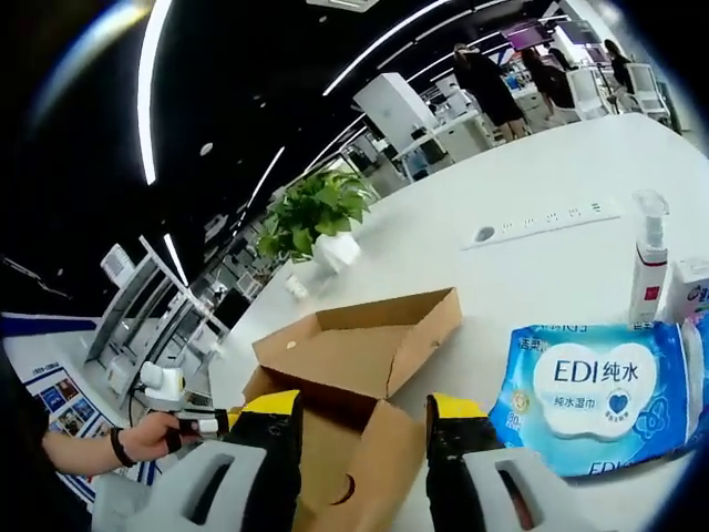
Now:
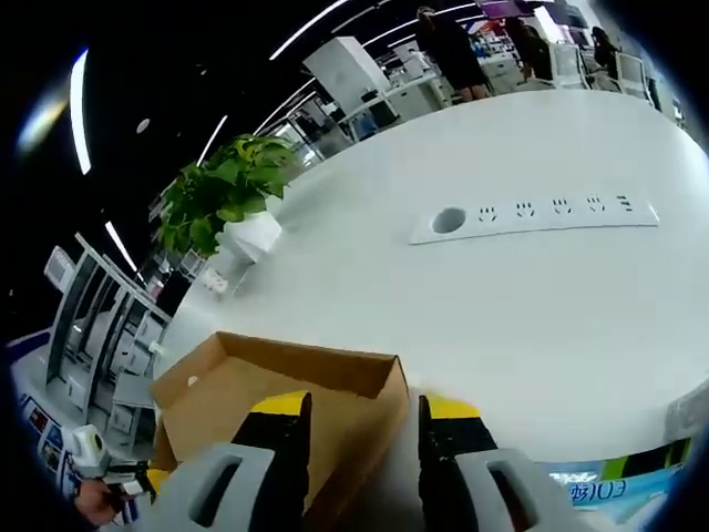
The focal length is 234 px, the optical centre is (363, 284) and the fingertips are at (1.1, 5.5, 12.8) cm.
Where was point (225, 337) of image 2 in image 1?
[322, 314]
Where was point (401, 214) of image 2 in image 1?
[455, 230]
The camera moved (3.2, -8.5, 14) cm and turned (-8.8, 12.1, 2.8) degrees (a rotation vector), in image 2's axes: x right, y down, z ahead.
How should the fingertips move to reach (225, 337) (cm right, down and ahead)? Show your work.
Match in image 1: (322, 314)
Lens distortion: too large to triangulate
Estimated depth ~ 27.1 cm
Right of the camera ~ -18.7 cm
Down from the camera ~ 7.1 cm
From the fingertips = (right, down, depth) - fingertips = (-18.7, 7.1, 27.1) - (1.1, 5.5, 12.8) = (-19.8, 1.6, 14.3) cm
Between the fingers? no
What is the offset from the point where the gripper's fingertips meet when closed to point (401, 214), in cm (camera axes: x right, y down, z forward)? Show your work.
Match in image 1: (455, 230)
Lens distortion: too large to triangulate
Estimated depth ~ 30.2 cm
Right of the camera ~ 5.1 cm
Down from the camera ~ -9.5 cm
From the fingertips = (right, down, depth) - fingertips = (5.1, -9.5, 30.2) - (1.1, 5.5, 12.8) = (4.0, -15.0, 17.4) cm
Between the fingers? no
